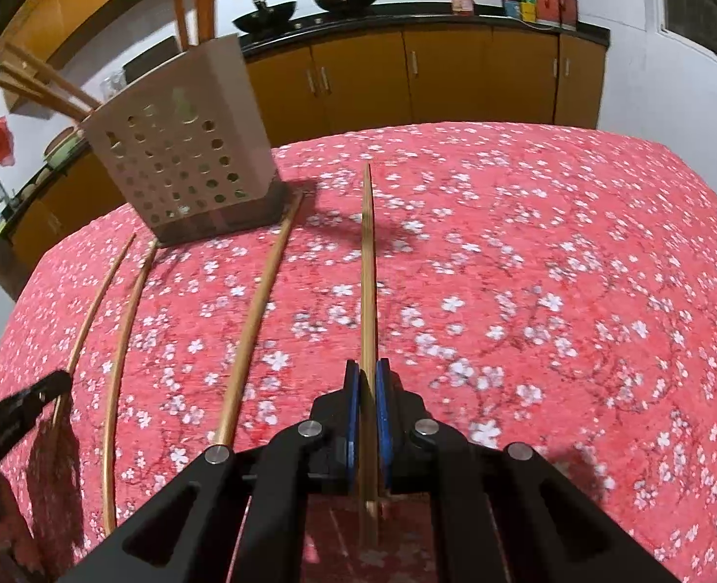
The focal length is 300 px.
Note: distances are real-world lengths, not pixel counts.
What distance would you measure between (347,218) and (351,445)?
0.522 feet

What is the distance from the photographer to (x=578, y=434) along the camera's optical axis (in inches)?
3.58

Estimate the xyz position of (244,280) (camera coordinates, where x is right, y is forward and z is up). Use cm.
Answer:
(-7.1, 18.0, 0.7)

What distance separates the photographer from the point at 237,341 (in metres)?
0.15

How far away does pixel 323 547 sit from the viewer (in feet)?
0.28

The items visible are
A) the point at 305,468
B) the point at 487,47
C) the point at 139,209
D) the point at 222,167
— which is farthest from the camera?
the point at 487,47

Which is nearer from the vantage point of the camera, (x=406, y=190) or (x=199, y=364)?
(x=199, y=364)

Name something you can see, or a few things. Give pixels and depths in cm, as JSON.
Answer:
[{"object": "red flowered tablecloth", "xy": [539, 279], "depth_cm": 14.4}, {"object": "perforated beige utensil holder", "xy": [178, 161], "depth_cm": 16.6}]

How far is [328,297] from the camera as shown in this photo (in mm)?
161

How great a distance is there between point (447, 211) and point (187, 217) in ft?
0.64

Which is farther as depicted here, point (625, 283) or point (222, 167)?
point (222, 167)

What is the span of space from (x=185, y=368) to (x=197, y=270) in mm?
79

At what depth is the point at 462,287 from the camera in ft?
0.49

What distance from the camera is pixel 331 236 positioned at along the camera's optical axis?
19.2 cm

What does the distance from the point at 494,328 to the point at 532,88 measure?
152.5 centimetres

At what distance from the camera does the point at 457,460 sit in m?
0.06

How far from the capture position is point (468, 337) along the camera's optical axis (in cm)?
13.2

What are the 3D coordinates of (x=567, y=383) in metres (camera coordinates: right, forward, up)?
(0.093, 0.106, -0.041)
